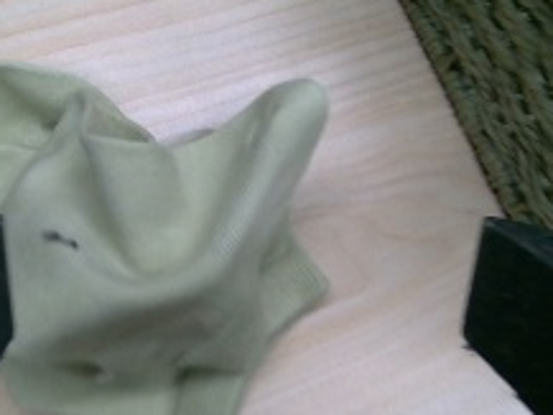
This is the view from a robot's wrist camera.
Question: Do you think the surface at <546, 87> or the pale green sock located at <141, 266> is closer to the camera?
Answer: pale green sock located at <141, 266>

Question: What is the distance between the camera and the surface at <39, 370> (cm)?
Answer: 15

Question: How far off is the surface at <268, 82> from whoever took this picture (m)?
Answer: 0.20

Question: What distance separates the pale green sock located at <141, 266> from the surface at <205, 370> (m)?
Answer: 0.05

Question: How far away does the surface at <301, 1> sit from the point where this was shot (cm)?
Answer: 21

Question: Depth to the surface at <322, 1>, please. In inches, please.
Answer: 8

